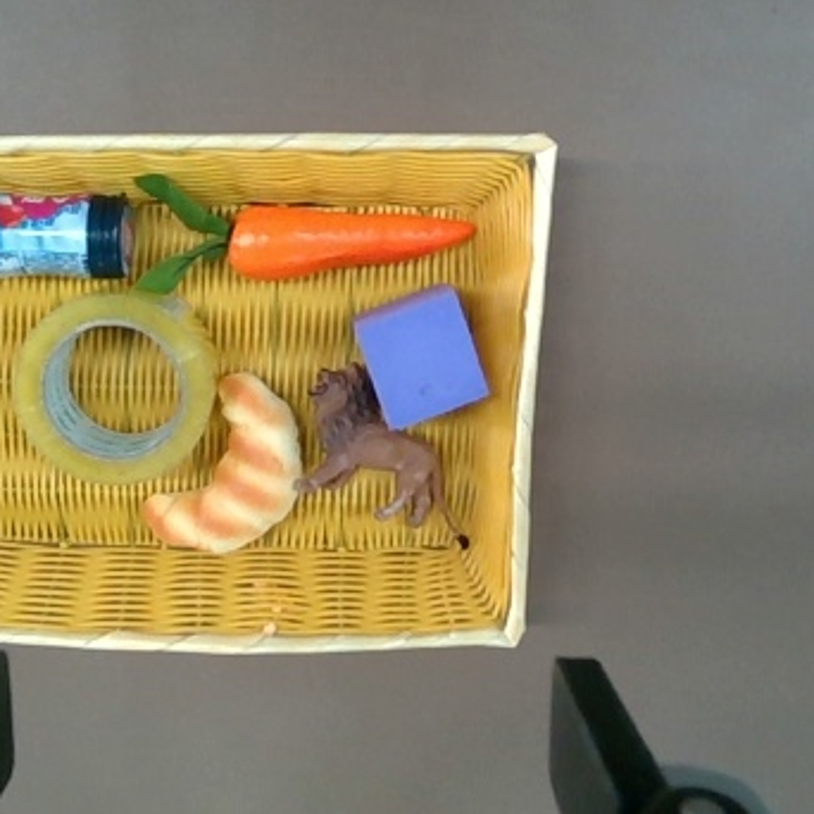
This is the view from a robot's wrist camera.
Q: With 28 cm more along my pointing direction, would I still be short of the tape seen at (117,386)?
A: Yes
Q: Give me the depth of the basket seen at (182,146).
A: About 48.1 cm
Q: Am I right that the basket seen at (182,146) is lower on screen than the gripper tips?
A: No
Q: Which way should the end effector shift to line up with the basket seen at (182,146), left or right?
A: Left
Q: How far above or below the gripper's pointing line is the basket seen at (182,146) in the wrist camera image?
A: 12.5 cm up
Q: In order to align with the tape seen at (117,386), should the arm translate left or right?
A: Left
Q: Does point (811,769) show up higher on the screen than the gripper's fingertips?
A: No
